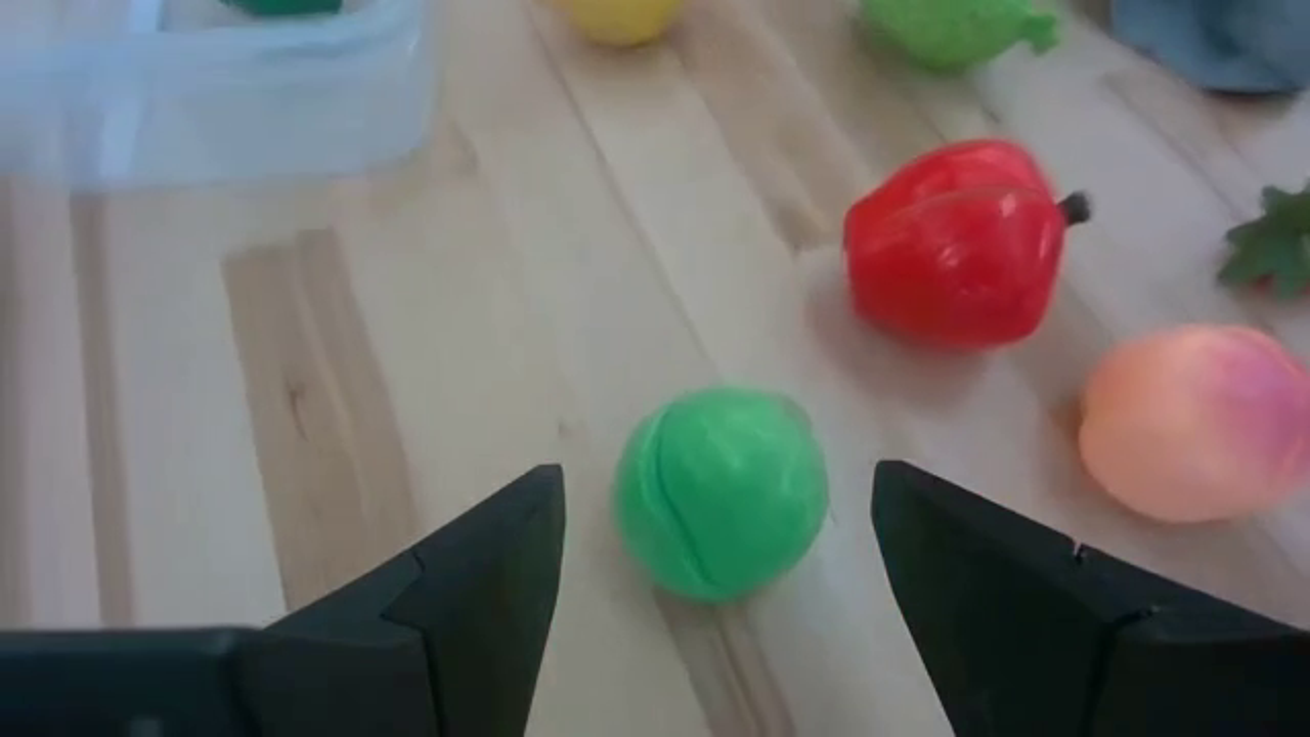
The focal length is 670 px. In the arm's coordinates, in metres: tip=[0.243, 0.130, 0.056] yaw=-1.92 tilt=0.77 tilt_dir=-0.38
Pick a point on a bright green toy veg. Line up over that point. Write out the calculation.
Bright green toy veg: at (721, 482)
Going straight down, the gripper lands at: (697, 533)
Gap right in the picture ~ 0.004 m
Gap up in the picture ~ 0.011 m
Picture right, in the arm's axes = (cos(yaw), sin(yaw)) = (cos(-1.92), sin(-1.92)) = (-0.342, -0.940)
Picture up, in the arm's axes = (-sin(yaw), cos(yaw)) = (0.940, -0.342)
Move = gap right * picture right + gap up * picture up = 0.004 * (-0.342, -0.940) + 0.011 * (0.940, -0.342) = (0.009, -0.008) m
Goal = tip + move = (0.243, 0.130) + (0.009, -0.008) = (0.252, 0.122) m
Distance to move = sqrt(0.009**2 + (-0.008)**2) = 0.012 m
Lined up before the move (within 0.02 m)? 0.012 < 0.02, so yes
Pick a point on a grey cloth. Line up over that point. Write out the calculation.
Grey cloth: at (1231, 41)
Going straight down, the gripper lands at: (697, 533)
Gap right in the picture ~ 0.218 m
Gap up in the picture ~ 0.200 m
Picture right, in the arm's axes = (cos(yaw), sin(yaw)) = (cos(-1.92), sin(-1.92)) = (-0.342, -0.940)
Picture up, in the arm's axes = (-sin(yaw), cos(yaw)) = (0.940, -0.342)
Move = gap right * picture right + gap up * picture up = 0.218 * (-0.342, -0.940) + 0.200 * (0.940, -0.342) = (0.113, -0.273) m
Goal = tip + move = (0.243, 0.130) + (0.113, -0.273) = (0.356, -0.143) m
Distance to move = sqrt(0.113**2 + (-0.273)**2) = 0.295 m
Lined up before the move (within 0.02 m)? 0.295 >= 0.02, so no
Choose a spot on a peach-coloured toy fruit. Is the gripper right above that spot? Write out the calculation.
Peach-coloured toy fruit: at (1194, 432)
Going straight down, the gripper lands at: (697, 533)
Gap right in the picture ~ 0.123 m
Gap up in the picture ~ 0.026 m
Picture right, in the arm's axes = (cos(yaw), sin(yaw)) = (cos(-1.92), sin(-1.92)) = (-0.342, -0.940)
Picture up, in the arm's axes = (-sin(yaw), cos(yaw)) = (0.940, -0.342)
Move = gap right * picture right + gap up * picture up = 0.123 * (-0.342, -0.940) + 0.026 * (0.940, -0.342) = (-0.018, -0.125) m
Goal = tip + move = (0.243, 0.130) + (-0.018, -0.125) = (0.225, 0.005) m
Distance to move = sqrt((-0.018)**2 + (-0.125)**2) = 0.126 m
Lined up (within 0.02 m)? 0.126 >= 0.02, so no
